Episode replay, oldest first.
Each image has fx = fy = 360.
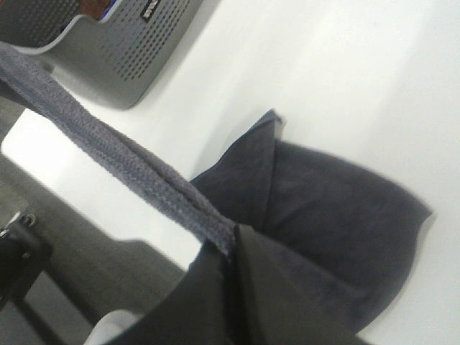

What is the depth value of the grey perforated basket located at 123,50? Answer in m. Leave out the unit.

0.578

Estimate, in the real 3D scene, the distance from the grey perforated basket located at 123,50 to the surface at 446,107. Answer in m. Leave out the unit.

0.472

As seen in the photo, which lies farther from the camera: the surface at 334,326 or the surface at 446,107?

surface at 446,107

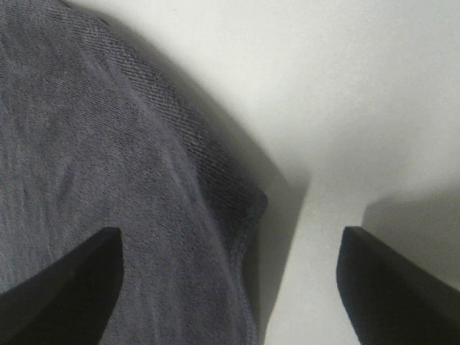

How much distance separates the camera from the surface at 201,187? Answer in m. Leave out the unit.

0.142

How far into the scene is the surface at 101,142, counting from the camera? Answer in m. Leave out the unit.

0.205

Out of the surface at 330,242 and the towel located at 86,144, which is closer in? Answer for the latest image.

surface at 330,242

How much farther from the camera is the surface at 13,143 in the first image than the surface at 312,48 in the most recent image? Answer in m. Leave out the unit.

0.610

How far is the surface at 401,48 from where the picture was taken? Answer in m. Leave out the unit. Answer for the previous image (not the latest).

0.504

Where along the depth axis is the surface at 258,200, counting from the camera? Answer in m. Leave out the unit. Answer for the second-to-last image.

0.494

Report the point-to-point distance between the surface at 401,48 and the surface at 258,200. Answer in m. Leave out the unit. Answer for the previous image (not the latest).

0.291

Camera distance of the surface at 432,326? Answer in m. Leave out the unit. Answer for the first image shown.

0.387

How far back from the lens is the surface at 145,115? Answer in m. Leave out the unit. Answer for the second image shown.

0.173

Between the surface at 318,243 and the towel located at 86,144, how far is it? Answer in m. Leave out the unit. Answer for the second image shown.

0.148

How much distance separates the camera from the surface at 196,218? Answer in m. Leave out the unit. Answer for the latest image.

0.165

